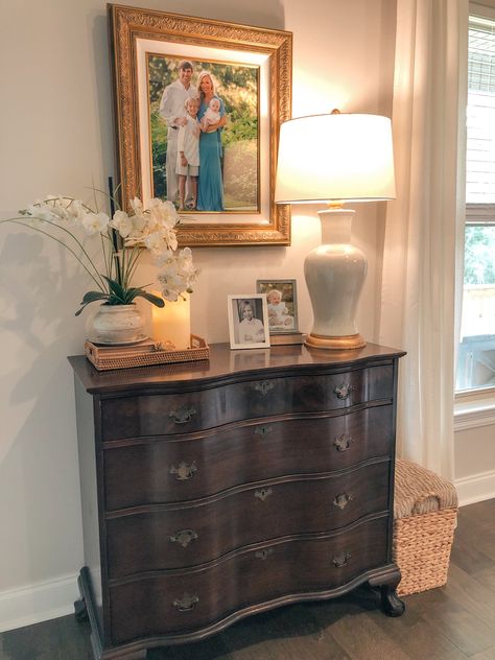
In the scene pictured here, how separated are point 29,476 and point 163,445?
0.68 meters

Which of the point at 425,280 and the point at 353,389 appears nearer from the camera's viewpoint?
the point at 353,389

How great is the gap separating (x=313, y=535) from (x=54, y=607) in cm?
97

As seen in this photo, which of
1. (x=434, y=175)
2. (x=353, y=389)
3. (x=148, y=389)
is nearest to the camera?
(x=148, y=389)

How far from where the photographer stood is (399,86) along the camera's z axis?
216 cm

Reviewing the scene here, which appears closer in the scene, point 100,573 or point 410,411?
point 100,573

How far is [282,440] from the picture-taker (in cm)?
168

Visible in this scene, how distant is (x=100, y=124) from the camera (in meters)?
1.82

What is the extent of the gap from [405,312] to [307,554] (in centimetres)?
103

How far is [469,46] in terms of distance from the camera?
8.15ft

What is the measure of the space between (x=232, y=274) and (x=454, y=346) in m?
1.06

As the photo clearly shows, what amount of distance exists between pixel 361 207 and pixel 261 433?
1.13m

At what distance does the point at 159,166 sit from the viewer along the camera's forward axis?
188cm

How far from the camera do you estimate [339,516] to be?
179cm

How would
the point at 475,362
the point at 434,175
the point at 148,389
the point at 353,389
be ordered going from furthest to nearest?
the point at 475,362 > the point at 434,175 > the point at 353,389 > the point at 148,389

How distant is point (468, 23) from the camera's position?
2326mm

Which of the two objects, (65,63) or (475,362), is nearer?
(65,63)

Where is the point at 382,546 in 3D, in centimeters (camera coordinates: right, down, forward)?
(47, 76, 192)

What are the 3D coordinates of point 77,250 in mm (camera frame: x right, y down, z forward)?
(-574, -270, 1854)

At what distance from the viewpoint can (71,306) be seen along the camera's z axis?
187cm

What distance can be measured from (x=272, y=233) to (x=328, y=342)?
494mm

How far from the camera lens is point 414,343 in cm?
227

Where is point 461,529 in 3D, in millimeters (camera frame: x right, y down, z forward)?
(967, 906, 2484)
